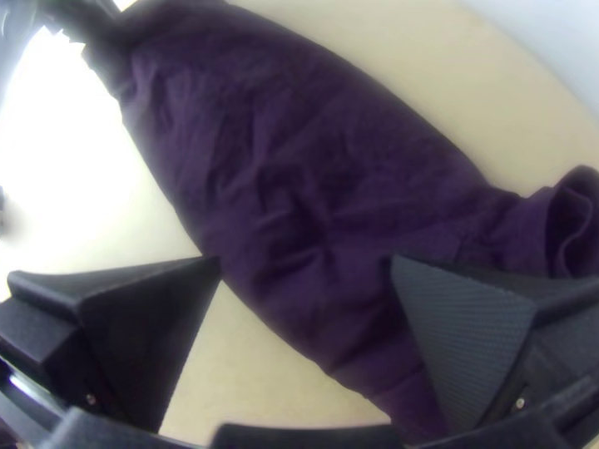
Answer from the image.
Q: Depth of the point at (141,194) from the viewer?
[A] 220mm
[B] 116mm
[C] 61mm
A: [A] 220mm
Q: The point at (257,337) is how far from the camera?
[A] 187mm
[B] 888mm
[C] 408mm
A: [A] 187mm
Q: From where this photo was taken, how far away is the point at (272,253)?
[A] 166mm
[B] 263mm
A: [A] 166mm
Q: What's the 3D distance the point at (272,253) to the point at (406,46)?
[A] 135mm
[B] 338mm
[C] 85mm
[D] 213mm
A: [D] 213mm
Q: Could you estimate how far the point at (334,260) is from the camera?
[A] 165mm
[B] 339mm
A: [A] 165mm
